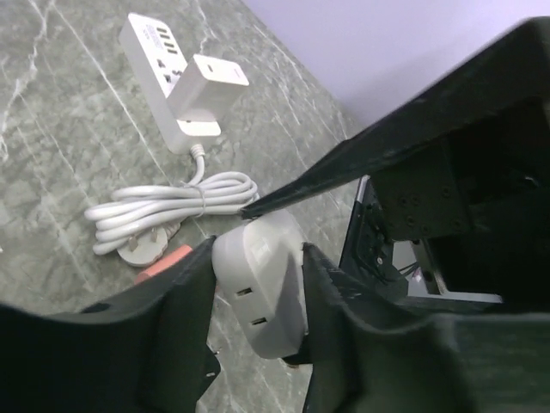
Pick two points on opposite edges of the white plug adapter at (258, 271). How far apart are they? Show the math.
Real span ≈ 5.3 cm
Edges: (257, 219), (262, 357)
Span in pixels = √((262 − 257)² + (357 − 219)²) = 138 px
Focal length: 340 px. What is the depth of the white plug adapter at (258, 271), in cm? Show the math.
Distance from the camera = focal length × real span / span in pixels = 340 × 5.3 / 138 = 13.1 cm
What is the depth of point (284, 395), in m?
0.282
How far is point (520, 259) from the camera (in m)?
0.124
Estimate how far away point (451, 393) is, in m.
0.029
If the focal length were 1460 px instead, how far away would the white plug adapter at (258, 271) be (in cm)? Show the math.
Distance from the camera = focal length × real span / span in pixels = 1460 × 5.3 / 138 = 56.1 cm
